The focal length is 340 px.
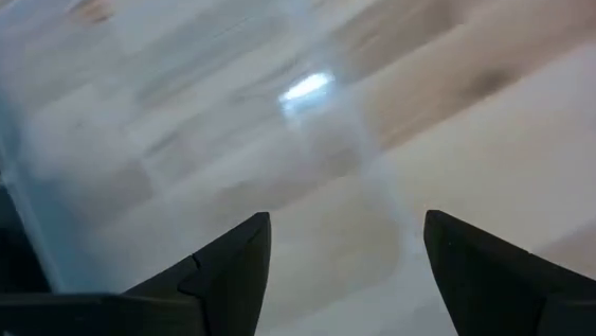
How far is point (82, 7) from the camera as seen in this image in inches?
9.07

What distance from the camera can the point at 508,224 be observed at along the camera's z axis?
18.9 cm

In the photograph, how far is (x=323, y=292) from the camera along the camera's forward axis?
0.205 metres

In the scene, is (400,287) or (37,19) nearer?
(400,287)

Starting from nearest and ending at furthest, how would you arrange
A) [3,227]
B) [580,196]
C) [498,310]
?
1. [498,310]
2. [580,196]
3. [3,227]

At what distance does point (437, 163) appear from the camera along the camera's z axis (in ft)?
0.639

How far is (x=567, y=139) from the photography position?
7.23 inches

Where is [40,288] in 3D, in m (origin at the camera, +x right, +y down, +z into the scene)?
(-0.160, 0.075, 0.221)

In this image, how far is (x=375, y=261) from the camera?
7.88 inches

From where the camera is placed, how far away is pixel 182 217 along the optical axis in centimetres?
21.9

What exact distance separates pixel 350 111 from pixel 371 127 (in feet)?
0.050

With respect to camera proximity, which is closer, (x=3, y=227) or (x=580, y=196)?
(x=580, y=196)

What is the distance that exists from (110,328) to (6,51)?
0.284m

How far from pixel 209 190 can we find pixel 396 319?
0.137m

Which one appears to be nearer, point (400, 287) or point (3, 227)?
point (400, 287)

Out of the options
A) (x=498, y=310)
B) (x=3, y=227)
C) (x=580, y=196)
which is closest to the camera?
(x=498, y=310)

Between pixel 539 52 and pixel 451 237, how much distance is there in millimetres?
164

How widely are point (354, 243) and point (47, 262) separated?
0.205 m

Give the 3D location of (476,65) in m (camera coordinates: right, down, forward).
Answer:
(0.103, -0.059, 0.191)

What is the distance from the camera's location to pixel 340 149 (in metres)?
0.204

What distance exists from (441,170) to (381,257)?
0.062 metres

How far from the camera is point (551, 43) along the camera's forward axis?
0.607ft

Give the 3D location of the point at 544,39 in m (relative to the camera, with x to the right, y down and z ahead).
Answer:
(0.140, -0.073, 0.185)
